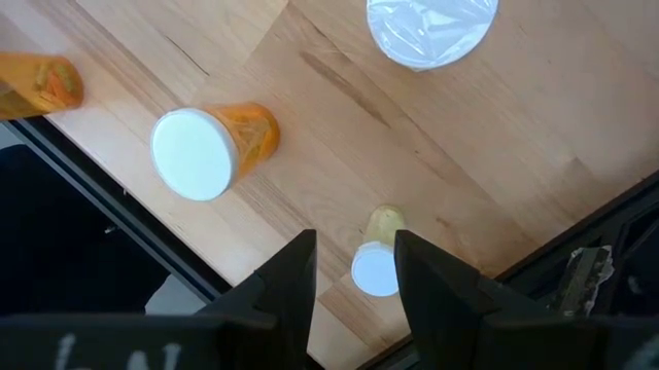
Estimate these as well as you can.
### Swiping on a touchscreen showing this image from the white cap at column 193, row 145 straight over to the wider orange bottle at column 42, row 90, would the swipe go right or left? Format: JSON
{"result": "left"}

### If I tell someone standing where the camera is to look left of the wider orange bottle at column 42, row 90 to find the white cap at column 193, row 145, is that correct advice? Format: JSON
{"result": "no"}

